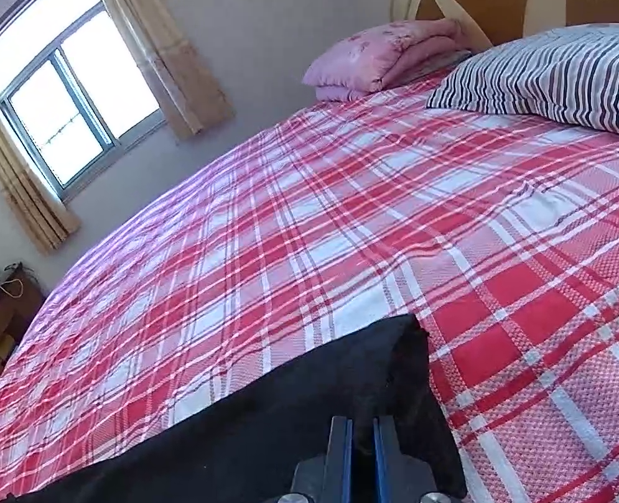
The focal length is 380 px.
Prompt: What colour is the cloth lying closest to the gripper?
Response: Black

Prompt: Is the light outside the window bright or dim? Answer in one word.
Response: Bright

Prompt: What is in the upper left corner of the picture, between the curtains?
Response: It is a window with bright daylight coming through.

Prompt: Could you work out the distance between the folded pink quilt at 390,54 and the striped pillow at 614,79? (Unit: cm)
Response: 86.3 centimetres

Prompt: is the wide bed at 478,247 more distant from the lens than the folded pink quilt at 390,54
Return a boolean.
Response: False

